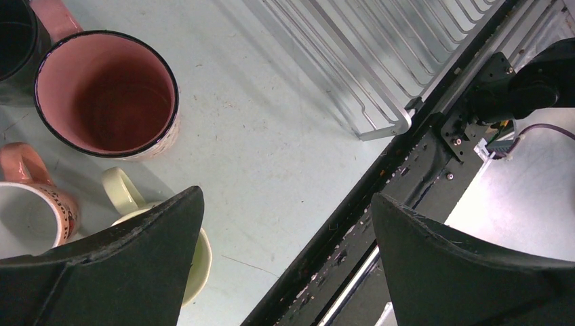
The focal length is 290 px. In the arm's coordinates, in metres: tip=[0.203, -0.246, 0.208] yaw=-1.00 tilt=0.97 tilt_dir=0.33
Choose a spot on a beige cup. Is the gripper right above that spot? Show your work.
Beige cup: at (125, 196)
Spot straight below the gripper: (230, 187)
Error right in the picture ≈ -0.095 m
Error up in the picture ≈ -0.004 m
Picture right, in the arm's axes = (cos(yaw), sin(yaw)) = (cos(-1.00), sin(-1.00)) = (0.540, -0.841)
Picture up, in the arm's axes = (-sin(yaw), cos(yaw)) = (0.841, 0.540)
Move = error right × picture right + error up × picture up = -0.095 × (0.540, -0.841) + (-0.004) × (0.841, 0.540) = (-0.055, 0.078) m
Target = tip + move = (0.203, -0.246) + (-0.055, 0.078) = (0.148, -0.168) m
Length of the move = √((-0.055)² + 0.078²) = 0.095 m
Lined up (within 0.02 m)? 0.095 ≥ 0.02, so no
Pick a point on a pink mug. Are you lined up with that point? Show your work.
Pink mug: at (106, 100)
Spot straight below the gripper: (230, 187)
Error right in the picture ≈ -0.126 m
Error up in the picture ≈ 0.089 m
Picture right, in the arm's axes = (cos(yaw), sin(yaw)) = (cos(-1.00), sin(-1.00)) = (0.540, -0.841)
Picture up, in the arm's axes = (-sin(yaw), cos(yaw)) = (0.841, 0.540)
Move = error right × picture right + error up × picture up = -0.126 × (0.540, -0.841) + 0.089 × (0.841, 0.540) = (0.007, 0.154) m
Target = tip + move = (0.203, -0.246) + (0.007, 0.154) = (0.210, -0.092) m
Length of the move = √(0.007² + 0.154²) = 0.154 m
Lined up (within 0.02 m)? 0.154 ≥ 0.02, so no
